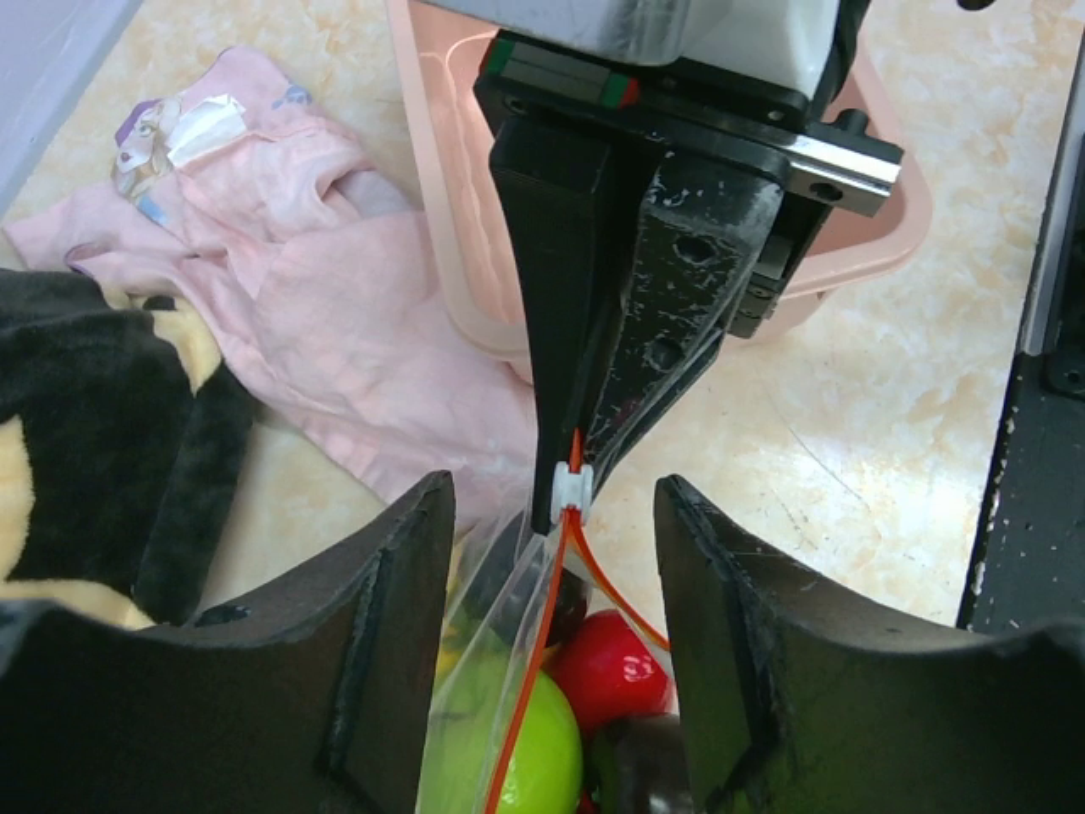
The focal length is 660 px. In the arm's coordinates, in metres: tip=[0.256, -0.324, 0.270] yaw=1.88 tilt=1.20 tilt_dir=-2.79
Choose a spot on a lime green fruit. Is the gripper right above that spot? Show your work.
Lime green fruit: at (545, 767)
Where the gripper would land: (573, 520)
Offset right in the image ≈ -0.020 m
Offset up in the image ≈ -0.079 m
Image right, in the arm's axes = (cos(yaw), sin(yaw)) = (cos(1.88), sin(1.88)) = (-0.304, 0.953)
Image up, in the arm's axes = (-sin(yaw), cos(yaw)) = (-0.953, -0.304)
Move = offset right × image right + offset up × image up = -0.020 × (-0.304, 0.953) + (-0.079) × (-0.953, -0.304) = (0.081, 0.005) m
New position = tip + move = (0.256, -0.324) + (0.081, 0.005) = (0.337, -0.319) m
Distance to move = √(0.081² + 0.005²) = 0.081 m
Lined up (within 0.02 m)? 0.081 ≥ 0.02, so no
